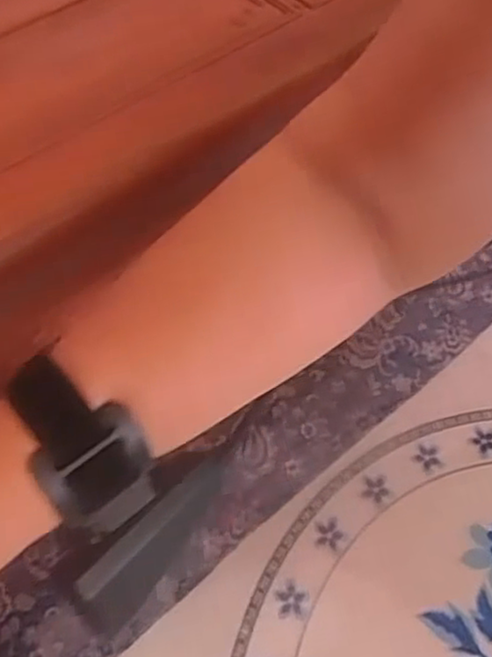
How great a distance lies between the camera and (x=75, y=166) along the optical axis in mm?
323

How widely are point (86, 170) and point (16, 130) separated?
0.05m

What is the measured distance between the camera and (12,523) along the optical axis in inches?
8.85

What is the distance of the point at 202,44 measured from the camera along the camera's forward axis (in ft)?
1.18

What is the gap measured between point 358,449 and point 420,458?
44 mm

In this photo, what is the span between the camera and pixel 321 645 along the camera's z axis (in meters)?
0.44

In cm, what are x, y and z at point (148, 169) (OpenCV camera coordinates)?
(-5.1, -8.5, 33.3)

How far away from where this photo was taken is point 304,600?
451 mm

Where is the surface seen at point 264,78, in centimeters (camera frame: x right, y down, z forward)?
(1.0, -14.7, 36.1)

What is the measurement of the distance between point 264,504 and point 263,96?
279 millimetres

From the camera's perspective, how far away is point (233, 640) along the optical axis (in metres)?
0.44

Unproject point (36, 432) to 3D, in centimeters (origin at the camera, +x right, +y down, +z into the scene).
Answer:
(-6.9, 3.1, 22.7)

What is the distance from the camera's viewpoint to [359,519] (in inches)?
18.61

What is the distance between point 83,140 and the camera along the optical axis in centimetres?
33.0

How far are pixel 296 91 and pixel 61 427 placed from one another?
23.8 centimetres

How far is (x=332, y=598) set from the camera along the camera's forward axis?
0.45 metres
